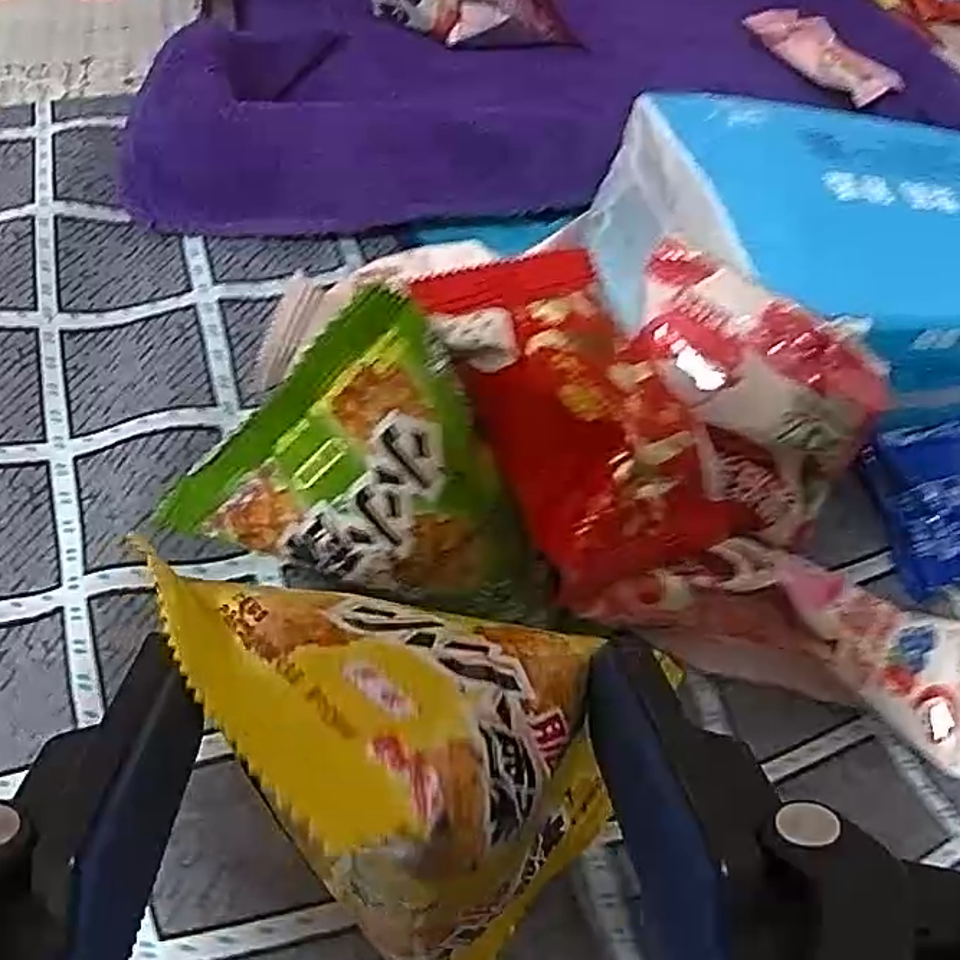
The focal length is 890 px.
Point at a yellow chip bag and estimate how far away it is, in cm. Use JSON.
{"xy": [422, 750], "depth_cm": 8.6}
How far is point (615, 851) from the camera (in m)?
0.15
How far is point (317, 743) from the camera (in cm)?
8.7
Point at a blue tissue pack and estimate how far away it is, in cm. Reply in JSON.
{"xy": [910, 231], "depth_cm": 20.1}
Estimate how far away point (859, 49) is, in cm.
37.3
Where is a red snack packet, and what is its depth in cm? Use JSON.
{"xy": [598, 451], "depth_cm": 15.4}
